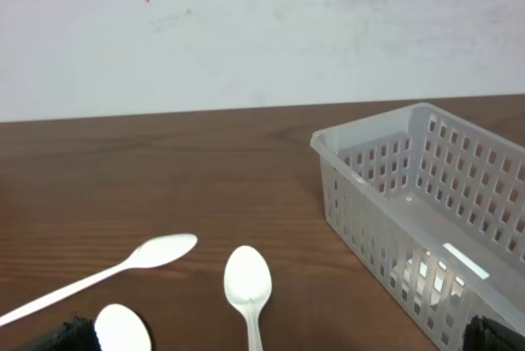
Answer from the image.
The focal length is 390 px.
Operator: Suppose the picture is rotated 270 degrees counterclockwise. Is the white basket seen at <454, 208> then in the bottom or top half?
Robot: Bottom.
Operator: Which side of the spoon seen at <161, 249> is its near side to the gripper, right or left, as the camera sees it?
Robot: Right.
